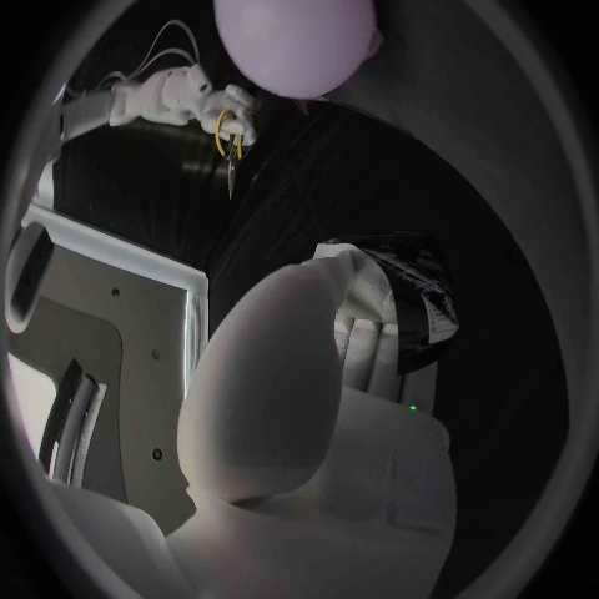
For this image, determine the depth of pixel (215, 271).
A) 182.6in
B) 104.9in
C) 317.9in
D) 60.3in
D) 60.3in

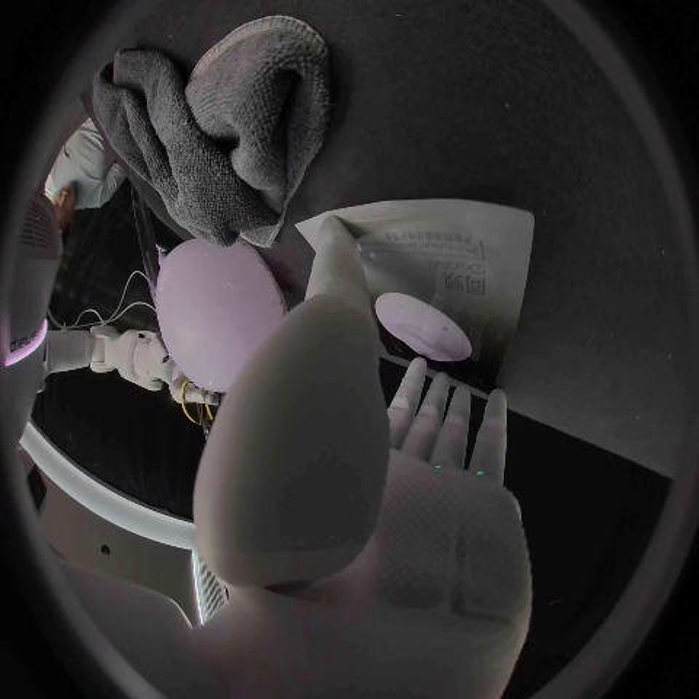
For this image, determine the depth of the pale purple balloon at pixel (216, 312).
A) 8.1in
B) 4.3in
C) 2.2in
A) 8.1in

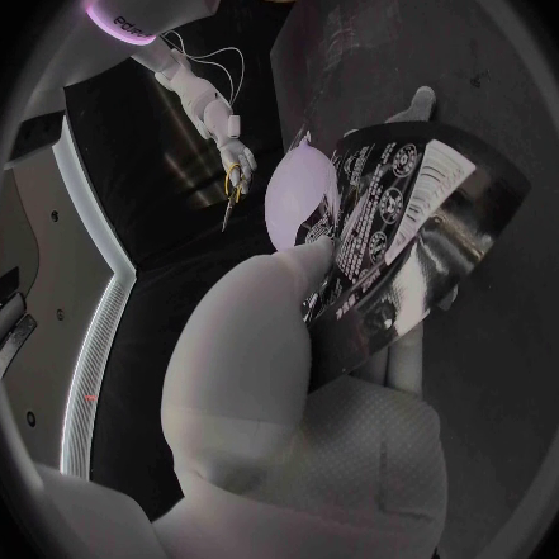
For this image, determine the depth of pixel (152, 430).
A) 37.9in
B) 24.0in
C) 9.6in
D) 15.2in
B) 24.0in

